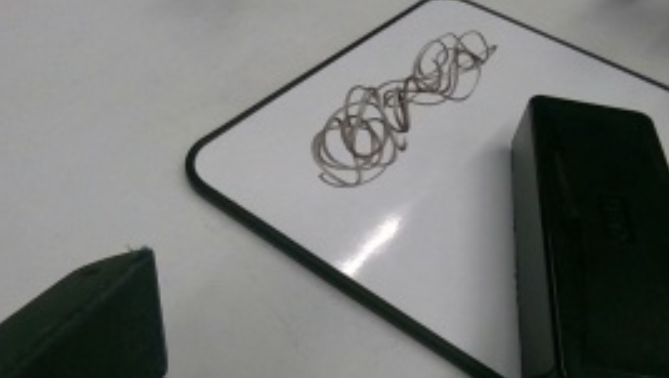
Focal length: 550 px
1. Please report the distance between the lens and the point at 509,96.
25.6 centimeters
2. The glossy black rectangular block eraser at 600,271 and the point at 186,1: which one is nearer to the camera?
the glossy black rectangular block eraser at 600,271
3. If I drew a straight line from the glossy black rectangular block eraser at 600,271 to the point at 154,38, how long would it be?
22.8 centimeters
